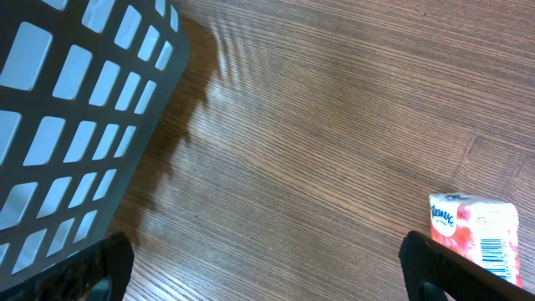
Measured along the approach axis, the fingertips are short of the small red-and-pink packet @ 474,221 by 6 centimeters.
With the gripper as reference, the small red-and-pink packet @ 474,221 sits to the right.
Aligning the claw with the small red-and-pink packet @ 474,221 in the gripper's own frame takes 13 centimeters right and 4 centimeters down.
